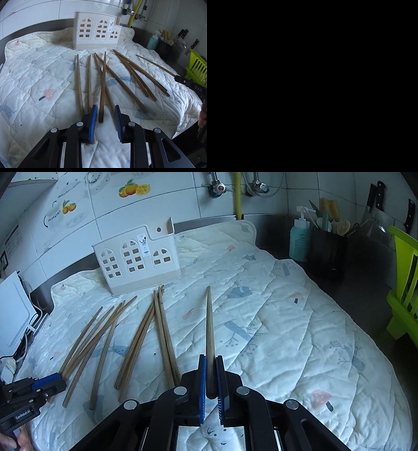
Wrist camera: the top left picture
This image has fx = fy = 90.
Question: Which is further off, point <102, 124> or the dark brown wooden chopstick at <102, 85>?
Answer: The dark brown wooden chopstick at <102, 85>

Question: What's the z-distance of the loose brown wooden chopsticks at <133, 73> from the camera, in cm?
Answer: 22.5 cm

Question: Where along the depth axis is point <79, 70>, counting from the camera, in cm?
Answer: 20.0 cm

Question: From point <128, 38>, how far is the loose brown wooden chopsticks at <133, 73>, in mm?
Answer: 438 mm

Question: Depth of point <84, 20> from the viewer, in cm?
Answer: 22.2 cm

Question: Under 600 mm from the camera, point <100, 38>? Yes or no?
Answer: Yes

